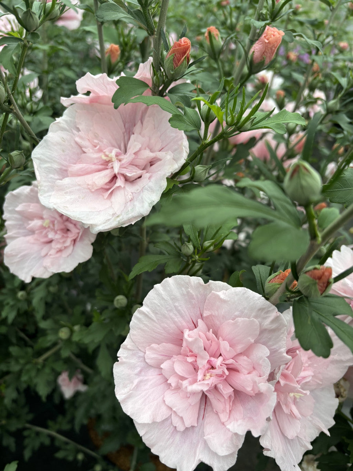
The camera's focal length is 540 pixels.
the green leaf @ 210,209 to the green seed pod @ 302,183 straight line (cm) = 4.2
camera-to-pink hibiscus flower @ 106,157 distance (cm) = 32.9
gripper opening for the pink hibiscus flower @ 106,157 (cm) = 9.0
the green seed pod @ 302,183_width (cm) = 1.6
